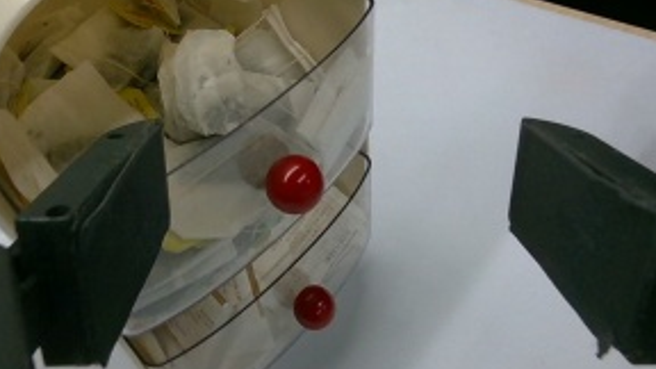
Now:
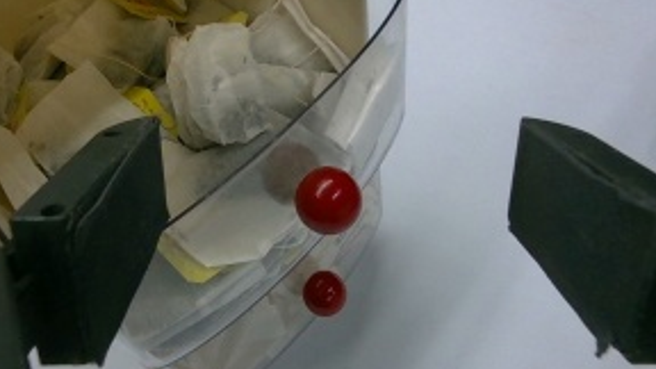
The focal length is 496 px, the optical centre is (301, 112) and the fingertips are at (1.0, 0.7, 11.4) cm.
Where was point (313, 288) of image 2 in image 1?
[303, 301]
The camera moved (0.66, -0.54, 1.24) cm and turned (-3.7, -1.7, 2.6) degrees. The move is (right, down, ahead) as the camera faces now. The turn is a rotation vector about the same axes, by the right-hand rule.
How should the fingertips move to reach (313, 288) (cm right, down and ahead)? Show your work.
Match in image 1: (303, 301)
Lens distortion: small
Corrected for the turn = (303, 301) rotated by (3.7, 1.7, -2.6) degrees = (325, 265)
Parallax in y = 265 − 288 = -23 px
Pixels from centre = 265 − 112 = 153 px
Depth = (focal length × move down − pixels from centre × move ahead) ÷ parallax = (496 × (-0.54) − 153 × 1.24) ÷ (-23) = (-267.84 − 189.72) ÷ (-23) = -457.56 ÷ (-23) = 19.9 cm
Right of the camera = (x − centre x) × depth ÷ focal length = (313 − 301) × 19.9 ÷ 496 = 0.5 cm
Down from the camera = (y − centre y) × depth ÷ focal length = (288 − 112) × 19.9 ÷ 496 = 7.1 cm
From the fingertips = (right, down, depth) − fingertips = (0.5, 7.1, 19.9) − (1.0, 0.7, 11.4) = (-0.5, 6.4, 8.5) cm
Between the fingers? no
